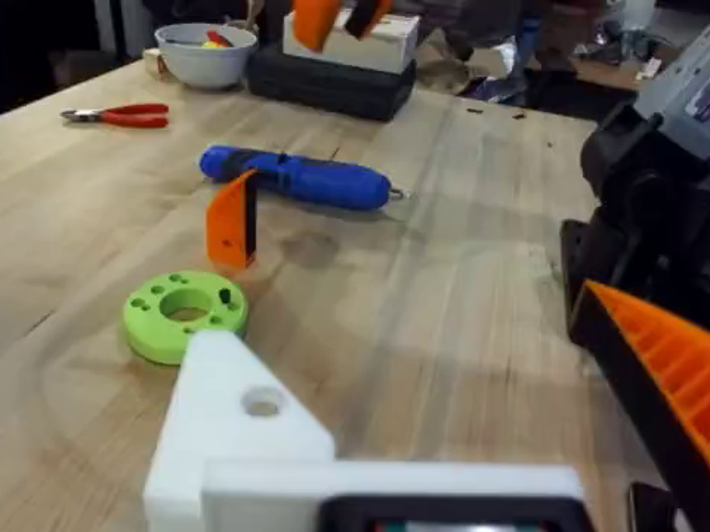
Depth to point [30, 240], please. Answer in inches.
Roughly 18.3 inches from the viewpoint.
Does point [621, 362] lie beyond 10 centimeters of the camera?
Yep.
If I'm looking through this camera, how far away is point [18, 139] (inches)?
Approximately 24.6 inches.
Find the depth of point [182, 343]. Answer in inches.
The camera is 14.1 inches from point [182, 343].
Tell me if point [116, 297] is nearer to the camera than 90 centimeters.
Yep.
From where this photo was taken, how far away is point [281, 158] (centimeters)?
Estimated at 56.4 centimeters.
